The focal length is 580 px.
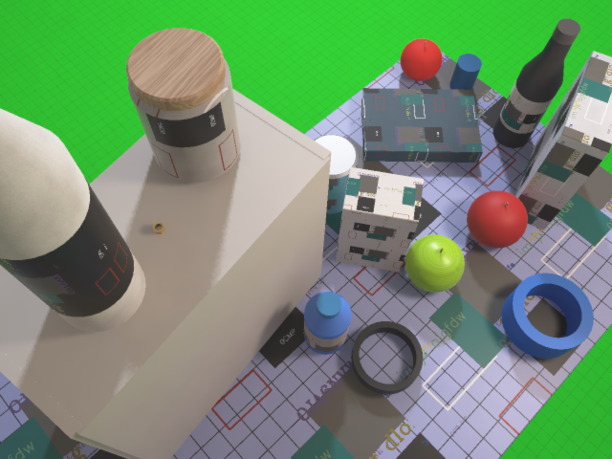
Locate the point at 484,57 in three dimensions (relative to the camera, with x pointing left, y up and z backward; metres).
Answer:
(-0.680, 0.654, -2.195)

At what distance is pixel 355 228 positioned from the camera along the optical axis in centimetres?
74.4

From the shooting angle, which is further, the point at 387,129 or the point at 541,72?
the point at 387,129

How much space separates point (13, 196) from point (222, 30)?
208.9cm

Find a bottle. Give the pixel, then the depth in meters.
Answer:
(326, 322), 0.699 meters

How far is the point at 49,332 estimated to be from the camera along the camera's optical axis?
48.4 cm

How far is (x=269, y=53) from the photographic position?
219.7 cm

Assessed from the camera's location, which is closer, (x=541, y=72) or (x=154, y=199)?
(x=154, y=199)

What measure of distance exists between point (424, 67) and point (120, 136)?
135.9cm

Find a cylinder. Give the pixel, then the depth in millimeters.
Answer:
[466, 72], 944 millimeters

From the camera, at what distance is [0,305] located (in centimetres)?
49.4

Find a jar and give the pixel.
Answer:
(185, 103)

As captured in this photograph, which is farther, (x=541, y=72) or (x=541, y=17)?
(x=541, y=17)

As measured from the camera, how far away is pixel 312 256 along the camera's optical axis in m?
0.73

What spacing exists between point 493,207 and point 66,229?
61.2 cm

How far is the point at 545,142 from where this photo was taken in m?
0.82

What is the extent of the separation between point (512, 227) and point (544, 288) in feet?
0.32

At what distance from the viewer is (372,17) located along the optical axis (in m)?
2.29

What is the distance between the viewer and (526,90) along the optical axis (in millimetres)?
832

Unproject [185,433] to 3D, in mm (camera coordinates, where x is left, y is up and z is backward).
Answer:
(150, -254, -718)
